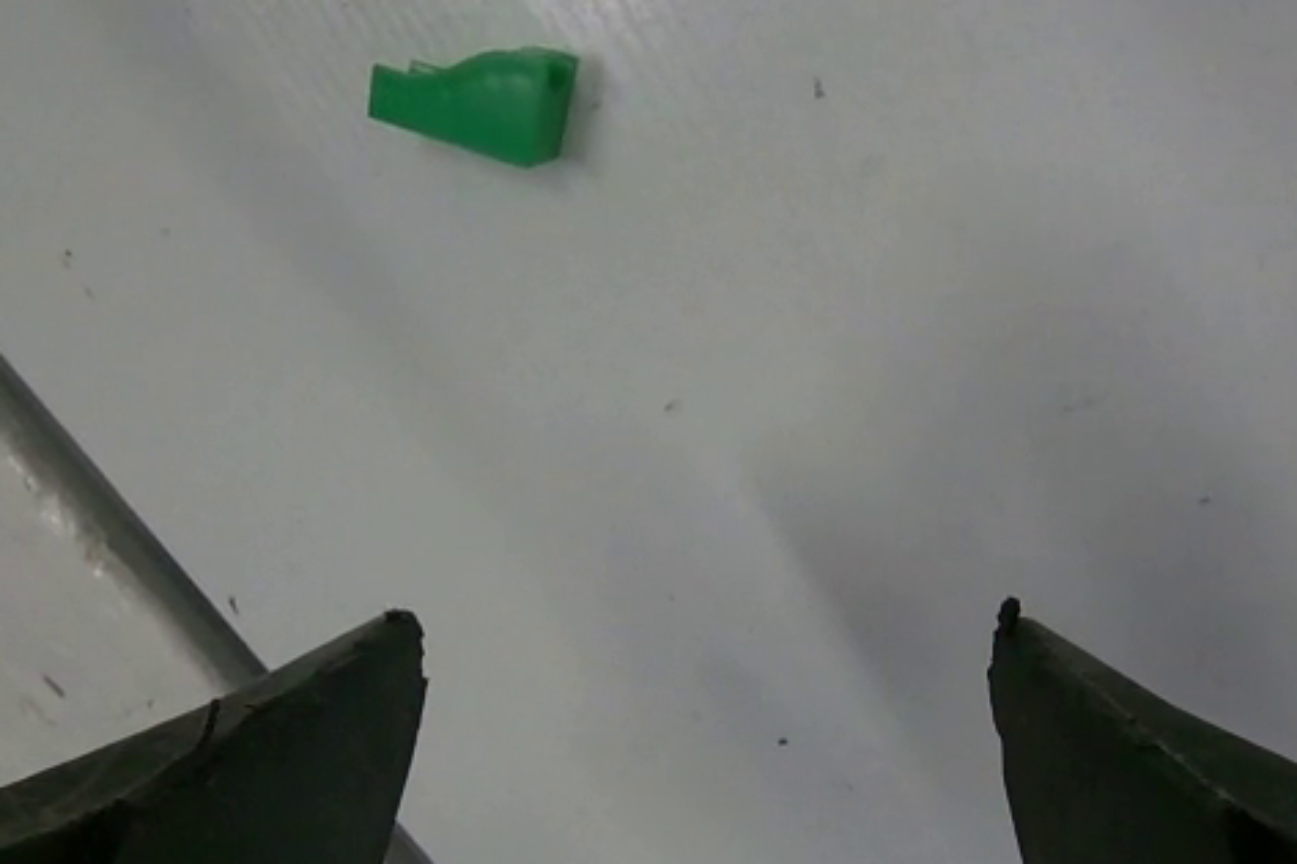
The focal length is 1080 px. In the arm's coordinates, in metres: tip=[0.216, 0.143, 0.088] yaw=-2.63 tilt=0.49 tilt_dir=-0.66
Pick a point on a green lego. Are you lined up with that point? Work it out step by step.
Green lego: at (494, 102)
Where the gripper would land: (799, 440)
Error right in the picture ≈ -0.053 m
Error up in the picture ≈ 0.065 m
Picture right, in the arm's axes = (cos(yaw), sin(yaw)) = (cos(-2.63), sin(-2.63)) = (-0.872, -0.490)
Picture up, in the arm's axes = (-sin(yaw), cos(yaw)) = (0.490, -0.872)
Move = error right × picture right + error up × picture up = -0.053 × (-0.872, -0.490) + 0.065 × (0.490, -0.872) = (0.078, -0.031) m
Target = tip + move = (0.216, 0.143) + (0.078, -0.031) = (0.294, 0.112) m
Length of the move = √(0.078² + (-0.031)²) = 0.084 m
Lined up (within 0.02 m)? 0.084 ≥ 0.02, so no
